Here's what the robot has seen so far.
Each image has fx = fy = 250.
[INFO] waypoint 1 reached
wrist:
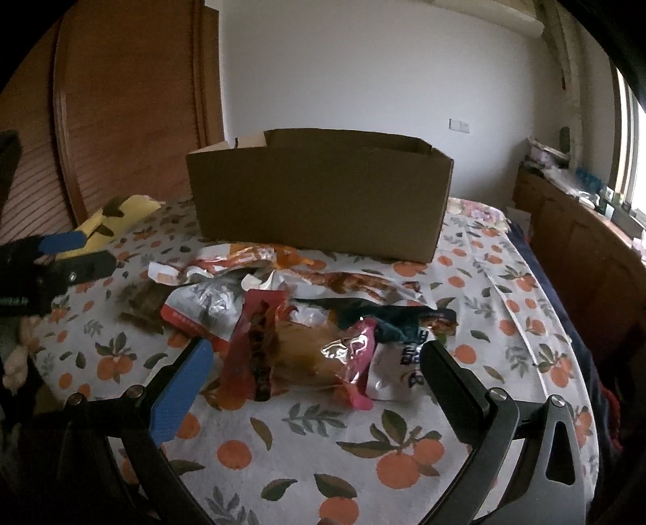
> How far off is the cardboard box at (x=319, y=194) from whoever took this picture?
About 0.252 m.
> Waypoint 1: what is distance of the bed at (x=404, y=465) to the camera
About 0.105 m.
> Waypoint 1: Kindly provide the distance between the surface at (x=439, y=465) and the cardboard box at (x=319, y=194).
About 0.258 m.
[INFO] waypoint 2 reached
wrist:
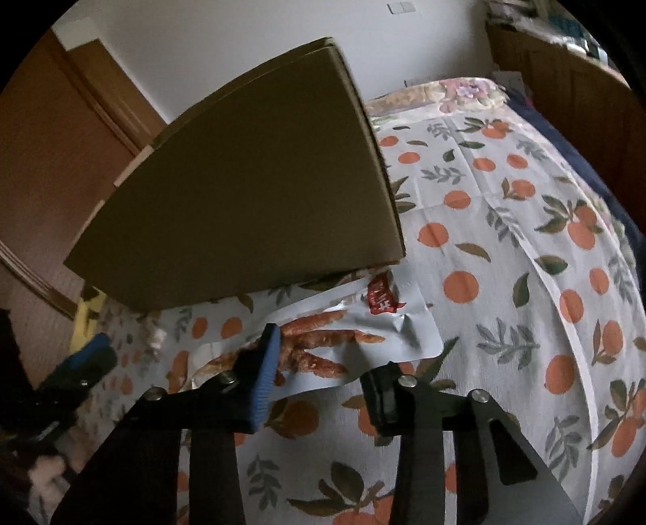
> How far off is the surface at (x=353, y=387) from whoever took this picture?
About 0.119 m.
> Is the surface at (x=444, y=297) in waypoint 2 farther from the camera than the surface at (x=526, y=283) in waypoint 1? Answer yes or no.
No.
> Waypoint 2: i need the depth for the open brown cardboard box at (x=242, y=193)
About 0.104 m.
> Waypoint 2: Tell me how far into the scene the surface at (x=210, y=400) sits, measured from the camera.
About 0.065 m.
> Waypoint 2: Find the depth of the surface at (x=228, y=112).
About 0.072 m.
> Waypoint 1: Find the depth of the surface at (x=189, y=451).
About 0.108 m.
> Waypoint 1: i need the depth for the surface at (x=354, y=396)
About 0.141 m.
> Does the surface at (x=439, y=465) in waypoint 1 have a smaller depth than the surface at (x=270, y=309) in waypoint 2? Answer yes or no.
Yes.
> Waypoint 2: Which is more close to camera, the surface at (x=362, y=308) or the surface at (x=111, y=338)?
The surface at (x=362, y=308).
